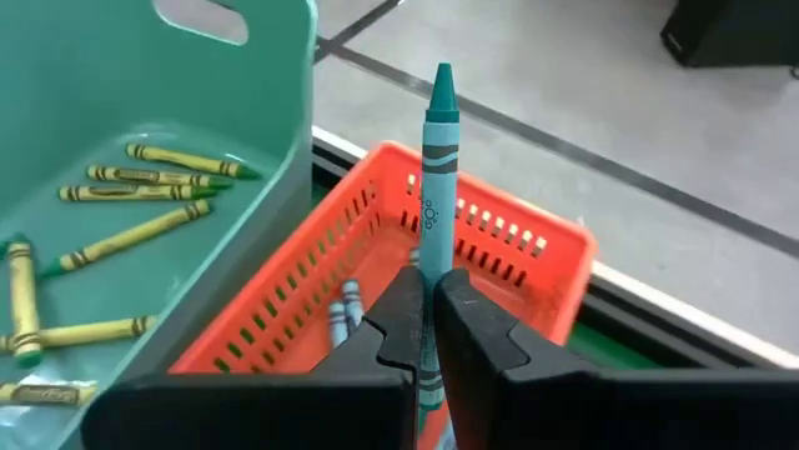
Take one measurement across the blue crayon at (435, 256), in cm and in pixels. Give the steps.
Real span ~ 9.0 cm
Opposite edges: (428, 409), (444, 64)
Span in pixels = sqrt((444 - 428)**2 + (409 - 64)**2) = 345 px
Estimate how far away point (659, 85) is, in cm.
170.0
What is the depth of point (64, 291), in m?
0.209
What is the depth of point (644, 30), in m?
1.937
